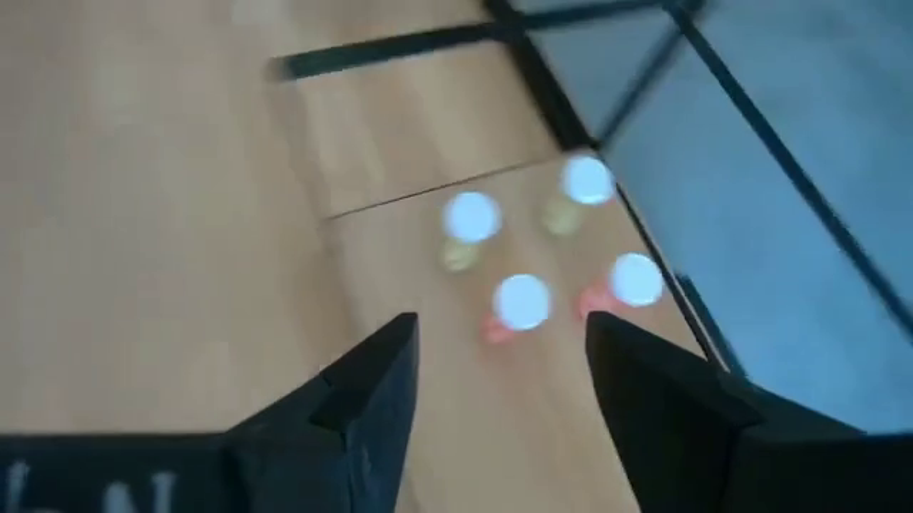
To bring the tool in line with the white cap seen at <521, 294>, nudge it right.
The gripper's remaining advance to be level with the white cap seen at <521, 294> is 10 centimetres.
